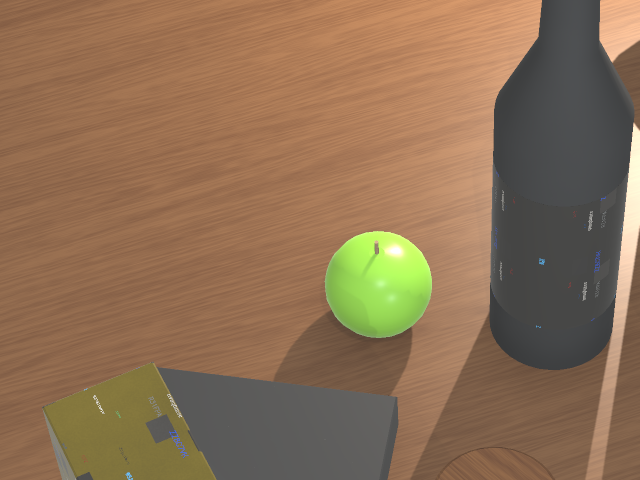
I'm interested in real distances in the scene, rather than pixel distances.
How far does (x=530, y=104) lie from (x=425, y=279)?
177mm

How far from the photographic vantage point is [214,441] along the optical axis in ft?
3.647

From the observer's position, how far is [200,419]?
1122 mm

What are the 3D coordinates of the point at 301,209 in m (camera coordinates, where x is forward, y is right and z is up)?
(1.263, -0.012, 0.020)

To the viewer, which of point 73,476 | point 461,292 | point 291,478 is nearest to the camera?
point 73,476

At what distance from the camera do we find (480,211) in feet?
4.113

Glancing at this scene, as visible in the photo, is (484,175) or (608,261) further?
(484,175)

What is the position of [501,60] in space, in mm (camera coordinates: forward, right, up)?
(1342, 126, 125)

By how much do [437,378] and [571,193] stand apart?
0.580 feet

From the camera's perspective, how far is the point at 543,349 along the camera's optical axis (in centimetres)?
115.4

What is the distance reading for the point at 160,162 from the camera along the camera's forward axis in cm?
129.7

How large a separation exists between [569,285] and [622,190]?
0.069 metres

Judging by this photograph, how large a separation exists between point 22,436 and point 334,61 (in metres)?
0.363

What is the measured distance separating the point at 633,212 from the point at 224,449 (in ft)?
1.060

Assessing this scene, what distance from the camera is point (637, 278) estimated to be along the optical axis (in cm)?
121.1

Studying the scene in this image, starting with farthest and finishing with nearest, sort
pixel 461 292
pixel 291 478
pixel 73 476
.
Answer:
pixel 461 292 → pixel 291 478 → pixel 73 476

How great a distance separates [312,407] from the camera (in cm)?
112.3

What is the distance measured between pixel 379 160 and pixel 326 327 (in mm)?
144

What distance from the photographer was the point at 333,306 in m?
1.168

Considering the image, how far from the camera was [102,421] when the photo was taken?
816 mm

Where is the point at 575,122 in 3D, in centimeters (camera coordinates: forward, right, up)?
(101.7, 13.5, 6.2)

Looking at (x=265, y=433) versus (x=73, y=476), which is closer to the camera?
(x=73, y=476)
